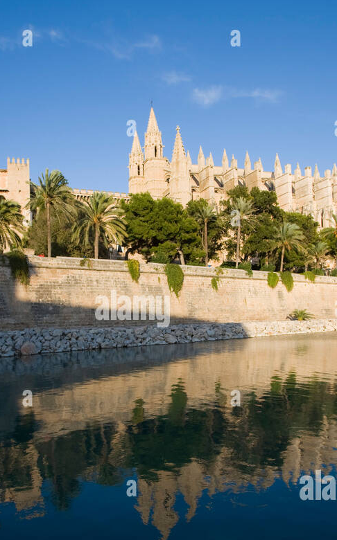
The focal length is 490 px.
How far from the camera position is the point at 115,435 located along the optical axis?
9.65m

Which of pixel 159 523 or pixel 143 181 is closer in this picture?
pixel 159 523

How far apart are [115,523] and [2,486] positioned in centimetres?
216

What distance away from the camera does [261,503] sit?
20.8ft

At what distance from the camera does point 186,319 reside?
37042 mm

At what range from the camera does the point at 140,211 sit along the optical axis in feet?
160

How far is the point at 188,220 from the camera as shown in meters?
49.5

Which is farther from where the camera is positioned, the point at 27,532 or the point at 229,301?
the point at 229,301

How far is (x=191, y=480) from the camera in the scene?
7.13m

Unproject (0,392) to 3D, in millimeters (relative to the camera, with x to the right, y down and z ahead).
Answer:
(-5175, 3743, 14490)

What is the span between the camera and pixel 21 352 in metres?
25.2

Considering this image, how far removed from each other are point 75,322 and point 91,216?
9408 mm

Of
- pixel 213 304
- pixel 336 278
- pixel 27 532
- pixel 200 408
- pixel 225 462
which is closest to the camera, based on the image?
pixel 27 532

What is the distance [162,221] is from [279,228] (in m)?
11.5

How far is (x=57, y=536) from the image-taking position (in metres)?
5.41

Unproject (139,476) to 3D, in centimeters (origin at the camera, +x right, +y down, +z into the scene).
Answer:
(-45, 323, 733)

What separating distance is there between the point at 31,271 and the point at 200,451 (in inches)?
904

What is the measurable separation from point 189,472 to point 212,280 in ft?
105

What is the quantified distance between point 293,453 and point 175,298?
28408 millimetres

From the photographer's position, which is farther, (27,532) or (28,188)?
(28,188)

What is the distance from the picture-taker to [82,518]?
5.90m

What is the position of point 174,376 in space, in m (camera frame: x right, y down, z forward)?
(0.22, 3.92, 17.84)

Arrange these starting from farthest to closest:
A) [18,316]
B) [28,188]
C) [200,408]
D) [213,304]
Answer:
[28,188] → [213,304] → [18,316] → [200,408]
